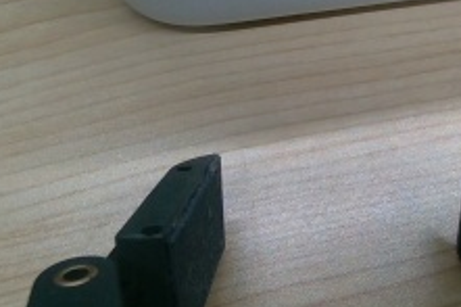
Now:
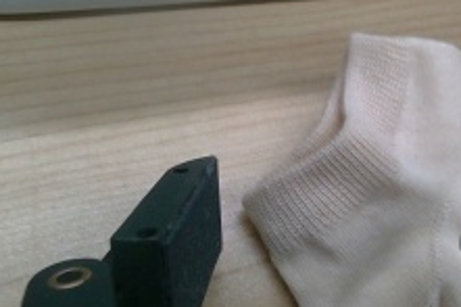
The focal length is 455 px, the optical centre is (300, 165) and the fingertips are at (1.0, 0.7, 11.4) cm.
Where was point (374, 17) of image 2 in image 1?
out of view
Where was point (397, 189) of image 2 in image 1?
out of view
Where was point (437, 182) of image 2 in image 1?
out of view
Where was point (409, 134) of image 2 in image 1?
out of view
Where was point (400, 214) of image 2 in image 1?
out of view
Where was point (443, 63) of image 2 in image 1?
out of view
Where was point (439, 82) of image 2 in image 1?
out of view
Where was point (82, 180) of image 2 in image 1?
[296, 195]
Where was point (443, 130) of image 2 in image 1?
out of view
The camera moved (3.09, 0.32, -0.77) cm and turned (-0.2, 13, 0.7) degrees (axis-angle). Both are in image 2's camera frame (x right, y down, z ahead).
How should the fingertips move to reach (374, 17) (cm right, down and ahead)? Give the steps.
Same point in image 1: out of view, so can't triangulate
Depth by eye ≈ 17.7 cm
Right of the camera = (x - centre x) × depth / focal length = (374 - 300) × 17.7 / 455 = 2.9 cm
Down from the camera = (y - centre y) × depth / focal length = (17 - 165) × 17.7 / 455 = -5.8 cm
Offset = (right, down, depth) - fingertips = (2.9, -5.8, 17.7) - (1.0, 0.7, 11.4) = (1.9, -6.5, 6.3) cm
Between the fingers? no
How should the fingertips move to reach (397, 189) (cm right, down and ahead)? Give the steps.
Same point in image 1: out of view, so can't triangulate
Depth by eye ≈ 11.9 cm
Right of the camera = (x - centre x) × depth / focal length = (397 - 300) × 11.9 / 455 = 2.5 cm
Down from the camera = (y - centre y) × depth / focal length = (189 - 165) × 11.9 / 455 = 0.6 cm
Offset = (right, down, depth) - fingertips = (2.5, 0.6, 11.9) - (1.0, 0.7, 11.4) = (1.5, -0.1, 0.5) cm
Between the fingers? maybe
